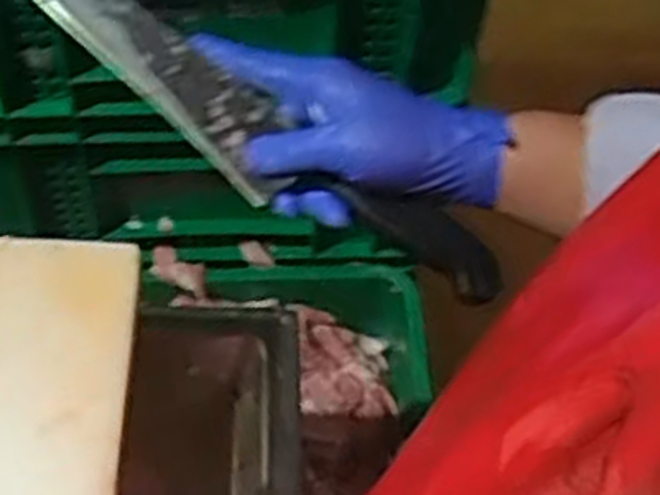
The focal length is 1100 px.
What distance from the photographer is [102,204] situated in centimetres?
113.0

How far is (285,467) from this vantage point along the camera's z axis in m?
0.725

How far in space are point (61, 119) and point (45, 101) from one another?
0.089 feet

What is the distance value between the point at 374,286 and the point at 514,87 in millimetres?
1493

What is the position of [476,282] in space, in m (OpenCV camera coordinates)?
(0.078, 0.019, 0.605)

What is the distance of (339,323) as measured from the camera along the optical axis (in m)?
1.300

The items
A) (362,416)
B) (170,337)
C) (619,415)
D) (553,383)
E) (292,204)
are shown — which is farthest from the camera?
(362,416)

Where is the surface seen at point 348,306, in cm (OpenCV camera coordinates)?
(2.0, 6.8, 128.5)

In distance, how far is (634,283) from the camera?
1.106 ft

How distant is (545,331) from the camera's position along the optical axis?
1.280 feet

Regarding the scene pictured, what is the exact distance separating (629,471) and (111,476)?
12.93 inches

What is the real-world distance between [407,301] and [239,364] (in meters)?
0.470

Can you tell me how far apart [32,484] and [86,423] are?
4.1 cm

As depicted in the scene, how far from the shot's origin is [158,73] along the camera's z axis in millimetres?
609

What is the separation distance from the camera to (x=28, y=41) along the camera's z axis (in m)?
0.951

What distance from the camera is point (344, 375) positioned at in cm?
126.7

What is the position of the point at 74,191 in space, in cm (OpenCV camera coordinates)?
(-26.0, -5.7, 110.8)

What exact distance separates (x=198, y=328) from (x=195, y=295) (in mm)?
454

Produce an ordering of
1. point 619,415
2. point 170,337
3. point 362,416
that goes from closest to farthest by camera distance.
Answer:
point 619,415
point 170,337
point 362,416

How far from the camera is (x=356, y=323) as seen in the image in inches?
51.49

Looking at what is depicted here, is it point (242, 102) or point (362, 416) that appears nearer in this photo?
point (242, 102)

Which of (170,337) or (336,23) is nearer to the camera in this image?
(170,337)

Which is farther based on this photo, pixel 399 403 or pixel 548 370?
pixel 399 403
